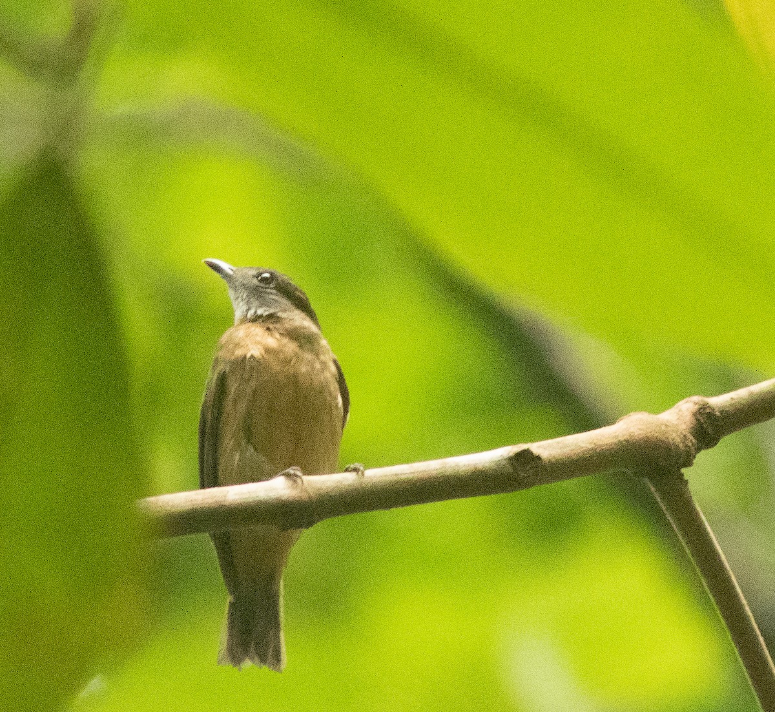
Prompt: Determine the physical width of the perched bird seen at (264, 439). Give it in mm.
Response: 49 mm.

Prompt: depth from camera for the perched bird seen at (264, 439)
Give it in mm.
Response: 523 mm.

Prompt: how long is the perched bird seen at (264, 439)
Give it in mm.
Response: 135 mm.

